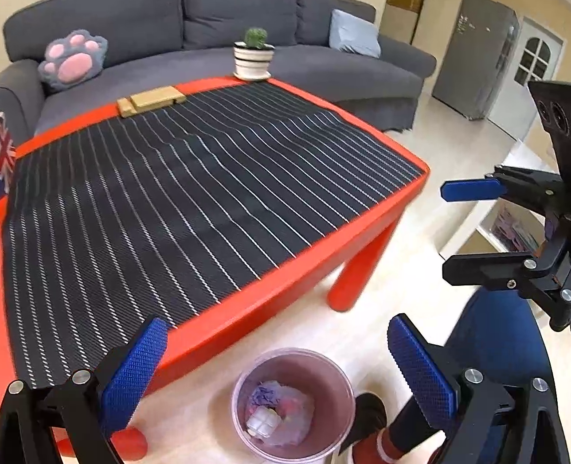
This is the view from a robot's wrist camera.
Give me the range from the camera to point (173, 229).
approximately 0.248 meters
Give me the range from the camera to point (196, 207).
approximately 0.271 meters
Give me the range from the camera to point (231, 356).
approximately 0.611 meters
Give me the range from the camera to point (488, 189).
approximately 0.177 meters
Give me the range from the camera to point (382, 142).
approximately 0.447 meters
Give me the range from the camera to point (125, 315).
approximately 0.181 meters
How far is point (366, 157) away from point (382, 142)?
approximately 0.081 meters
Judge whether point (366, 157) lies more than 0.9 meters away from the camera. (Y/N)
N
